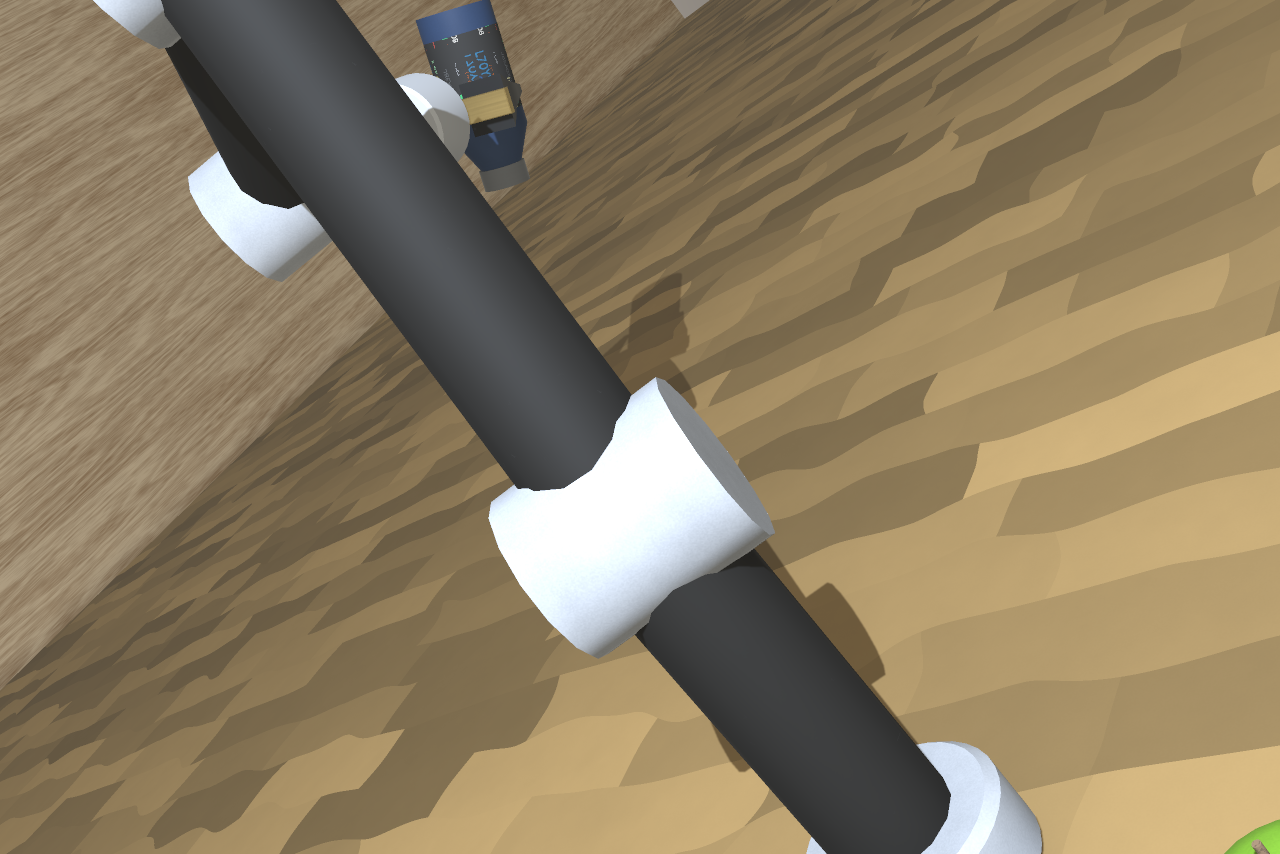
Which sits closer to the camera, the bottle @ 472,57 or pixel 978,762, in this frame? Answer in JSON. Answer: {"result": "pixel 978,762"}
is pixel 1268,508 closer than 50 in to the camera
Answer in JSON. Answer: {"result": true}
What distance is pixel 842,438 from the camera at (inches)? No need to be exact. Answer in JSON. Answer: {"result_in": 36}
